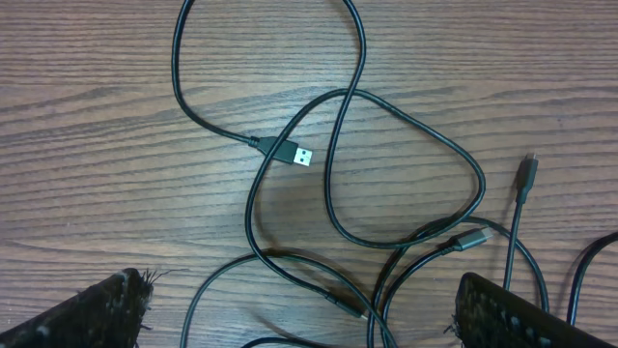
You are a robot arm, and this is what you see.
how far till the fingertips are even with the silver-tipped USB plug seen at (291, 153)
Use centimeters.
Approximately 14.9 centimeters.
Gripper aimed at the silver-tipped USB plug seen at (291, 153), within 3 centimeters?
Yes.
